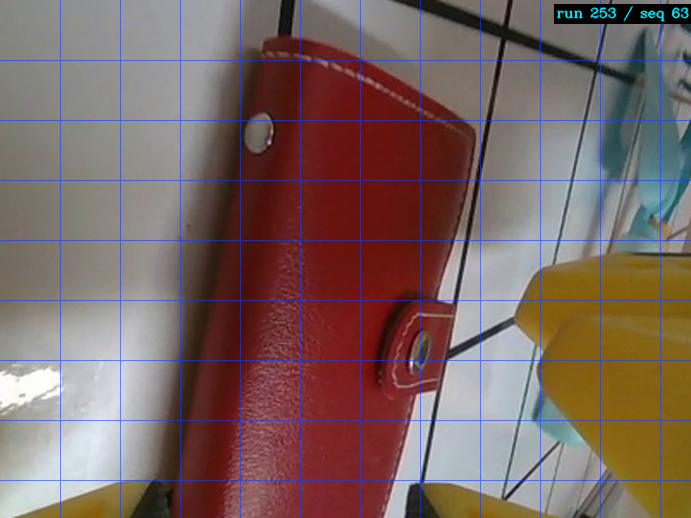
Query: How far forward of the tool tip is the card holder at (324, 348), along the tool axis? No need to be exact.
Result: roughly 4 centimeters
